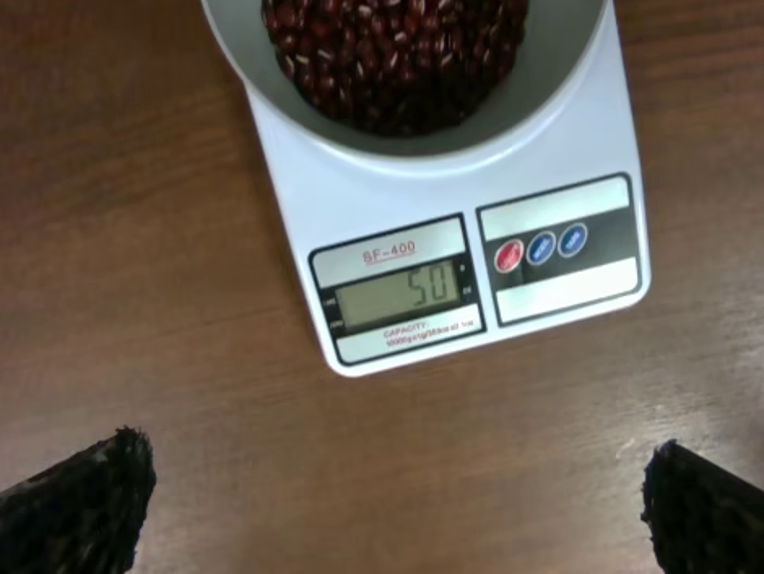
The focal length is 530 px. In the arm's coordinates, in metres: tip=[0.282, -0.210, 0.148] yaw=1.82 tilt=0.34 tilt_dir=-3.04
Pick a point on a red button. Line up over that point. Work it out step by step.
Red button: pixel (511, 251)
Going straight down, the gripper lands at: (389, 320)
Gap right in the picture ≈ 0.052 m
Gap up in the picture ≈ 0.031 m
Picture right, in the arm's axes = (cos(yaw), sin(yaw)) = (cos(1.82), sin(1.82)) = (-0.247, 0.969)
Picture up, in the arm's axes = (-sin(yaw), cos(yaw)) = (-0.969, -0.247)
Move = gap right × picture right + gap up × picture up = 0.052 × (-0.247, 0.969) + 0.031 × (-0.969, -0.247) = (-0.043, 0.043) m
Target = tip + move = (0.282, -0.210) + (-0.043, 0.043) = (0.239, -0.167) m
Length of the move = √((-0.043)² + 0.043²) = 0.061 m
Lined up before the move (within 0.02 m)? 0.061 ≥ 0.02, so no
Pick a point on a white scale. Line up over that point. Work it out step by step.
White scale: pixel (452, 262)
Going straight down, the gripper lands at: (389, 320)
Gap right in the picture ≈ 0.027 m
Gap up in the picture ≈ 0.026 m
Picture right, in the arm's axes = (cos(yaw), sin(yaw)) = (cos(1.82), sin(1.82)) = (-0.247, 0.969)
Picture up, in the arm's axes = (-sin(yaw), cos(yaw)) = (-0.969, -0.247)
Move = gap right × picture right + gap up × picture up = 0.027 × (-0.247, 0.969) + 0.026 × (-0.969, -0.247) = (-0.032, 0.020) m
Target = tip + move = (0.282, -0.210) + (-0.032, 0.020) = (0.250, -0.190) m
Length of the move = √((-0.032)² + 0.020²) = 0.038 m
Lined up before the move (within 0.02 m)? 0.038 ≥ 0.02, so no
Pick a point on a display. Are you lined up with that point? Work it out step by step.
Display: pixel (420, 288)
Going straight down, the gripper lands at: (389, 320)
Gap right in the picture ≈ 0.013 m
Gap up in the picture ≈ 0.014 m
Picture right, in the arm's axes = (cos(yaw), sin(yaw)) = (cos(1.82), sin(1.82)) = (-0.247, 0.969)
Picture up, in the arm's axes = (-sin(yaw), cos(yaw)) = (-0.969, -0.247)
Move = gap right × picture right + gap up × picture up = 0.013 × (-0.247, 0.969) + 0.014 × (-0.969, -0.247) = (-0.017, 0.009) m
Target = tip + move = (0.282, -0.210) + (-0.017, 0.009) = (0.265, -0.201) m
Length of the move = √((-0.017)² + 0.009²) = 0.019 m
Lined up (within 0.02 m)? 0.019 < 0.02, so yes
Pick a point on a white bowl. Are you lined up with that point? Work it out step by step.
White bowl: pixel (525, 101)
Going straight down, the gripper lands at: (389, 320)
Gap right in the picture ≈ 0.042 m
Gap up in the picture ≈ 0.082 m
Picture right, in the arm's axes = (cos(yaw), sin(yaw)) = (cos(1.82), sin(1.82)) = (-0.247, 0.969)
Picture up, in the arm's axes = (-sin(yaw), cos(yaw)) = (-0.969, -0.247)
Move = gap right × picture right + gap up × picture up = 0.042 × (-0.247, 0.969) + 0.082 × (-0.969, -0.247) = (-0.090, 0.020) m
Target = tip + move = (0.282, -0.210) + (-0.090, 0.020) = (0.192, -0.190) m
Length of the move = √((-0.090)² + 0.020²) = 0.092 m
Lined up (within 0.02 m)? 0.092 ≥ 0.02, so no
